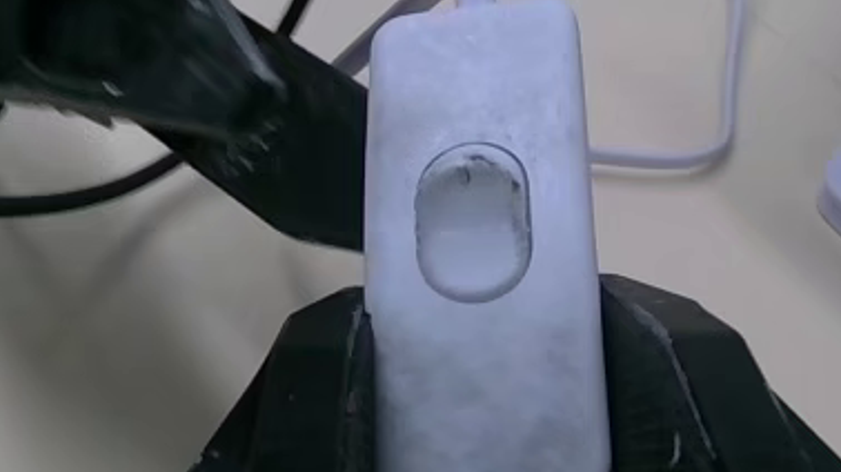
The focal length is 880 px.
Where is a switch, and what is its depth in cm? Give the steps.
Pixel: (481, 281)
Opposite edges: (472, 145), (472, 301)
Apparent span = 301 - 145 = 156 px
Real span ≈ 1.7 cm
Distance from the camera = focal length · real span / apparent span = 880 · 1.7 / 156 = 9.6 cm
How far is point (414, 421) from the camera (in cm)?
8.8
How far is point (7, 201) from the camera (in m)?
0.240
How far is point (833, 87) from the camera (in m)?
0.323
